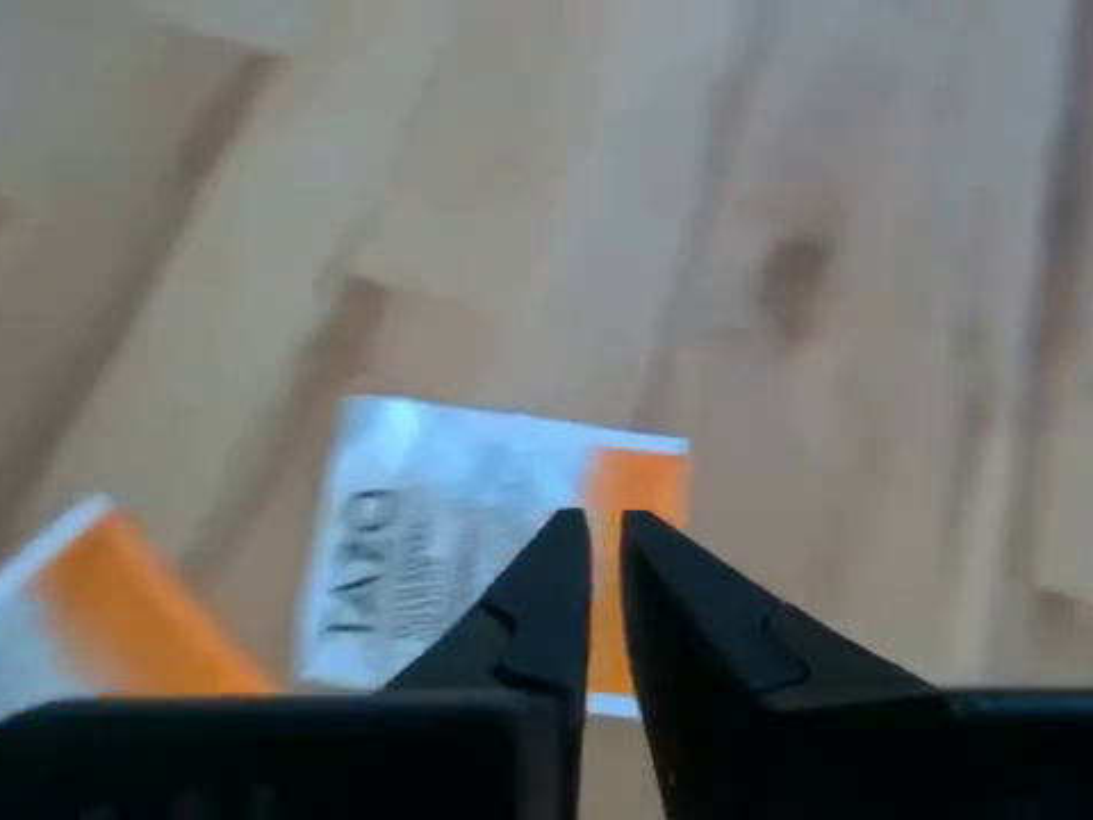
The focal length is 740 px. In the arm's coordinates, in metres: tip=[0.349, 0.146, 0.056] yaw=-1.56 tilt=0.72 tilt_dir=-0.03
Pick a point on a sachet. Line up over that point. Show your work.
Sachet: at (465, 559)
Where the gripper would land: (579, 592)
Gap right in the image ≈ -0.026 m
Gap up in the image ≈ 0.006 m
Image right, in the arm's axes = (cos(yaw), sin(yaw)) = (cos(-1.56), sin(-1.56)) = (0.011, -1.000)
Image up, in the arm's axes = (-sin(yaw), cos(yaw)) = (1.000, 0.011)
Move = gap right × image right + gap up × image up = -0.026 × (0.011, -1.000) + 0.006 × (1.000, 0.011) = (0.006, 0.026) m
New position = tip + move = (0.349, 0.146) + (0.006, 0.026) = (0.355, 0.172) m
Length of the move = √(0.006² + 0.026²) = 0.027 m
Lined up before the move (within 0.02 m)? 0.027 ≥ 0.02, so no
